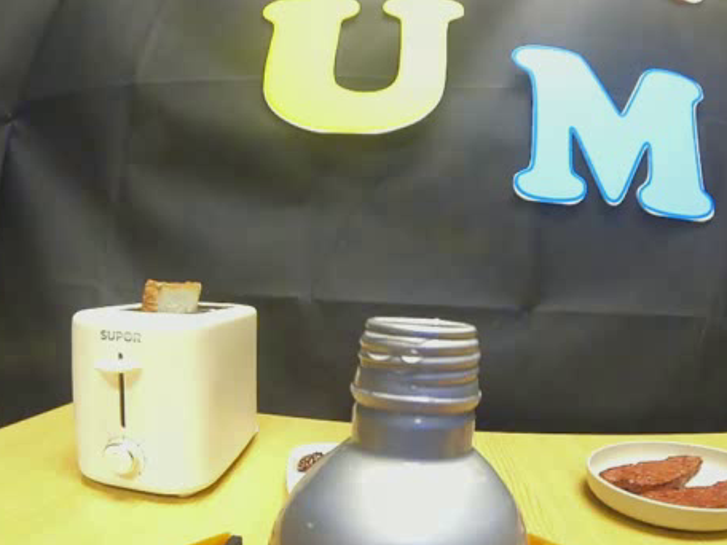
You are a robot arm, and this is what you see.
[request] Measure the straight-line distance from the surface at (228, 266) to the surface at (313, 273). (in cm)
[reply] Around 12.2cm.
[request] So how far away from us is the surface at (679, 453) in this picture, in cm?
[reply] Around 45.9cm.
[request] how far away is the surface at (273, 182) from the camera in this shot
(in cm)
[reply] Around 72.8cm.
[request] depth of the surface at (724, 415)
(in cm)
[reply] Around 63.6cm.
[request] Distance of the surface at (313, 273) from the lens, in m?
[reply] Around 0.710m.
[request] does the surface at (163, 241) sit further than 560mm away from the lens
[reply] Yes.
